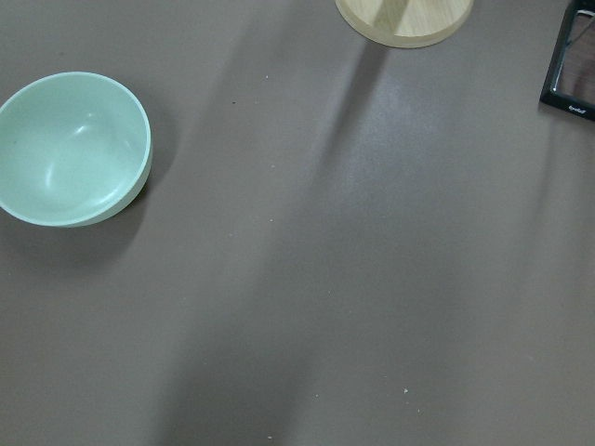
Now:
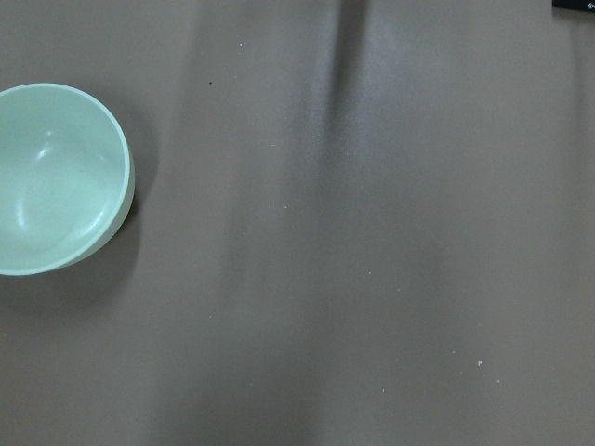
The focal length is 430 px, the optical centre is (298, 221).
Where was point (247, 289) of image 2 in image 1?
[222, 282]
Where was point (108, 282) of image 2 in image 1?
[106, 249]
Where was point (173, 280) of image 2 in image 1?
[161, 260]
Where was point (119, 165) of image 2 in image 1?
[140, 154]
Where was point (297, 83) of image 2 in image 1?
[306, 118]
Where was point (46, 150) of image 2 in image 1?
[83, 128]
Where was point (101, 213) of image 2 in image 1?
[115, 190]
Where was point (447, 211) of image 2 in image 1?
[408, 254]
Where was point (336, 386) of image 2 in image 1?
[277, 383]
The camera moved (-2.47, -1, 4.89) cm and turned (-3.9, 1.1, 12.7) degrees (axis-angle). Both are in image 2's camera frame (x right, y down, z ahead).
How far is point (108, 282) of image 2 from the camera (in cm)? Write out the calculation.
Match in image 1: (106, 249)
Lens distortion: small
Without the rotation = (106, 249) rotated by (3.9, -1.1, -12.7) degrees = (105, 263)
Shift in y = 263 - 282 = -19 px
Pixels from centre = 263 - 221 = 42 px
Depth = (focal length × move down - pixels from centre × move ahead) / shift = (430 × (-1) - 42 × 4.89) / (-19) = (-430 - 205.38) / (-19) = -635.38 / (-19) = 33.4 cm
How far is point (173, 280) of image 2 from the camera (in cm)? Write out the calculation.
Match in image 1: (161, 260)
Lens distortion: small
Without the rotation = (161, 260) rotated by (3.9, -1.1, -12.7) degrees = (162, 261)
Shift in y = 261 - 280 = -19 px
Pixels from centre = 261 - 221 = 40 px
Depth = (focal length × move down - pixels from centre × move ahead) / shift = (430 × (-1) - 40 × 4.89) / (-19) = (-430 - 195.6) / (-19) = -625.6 / (-19) = 32.9 cm
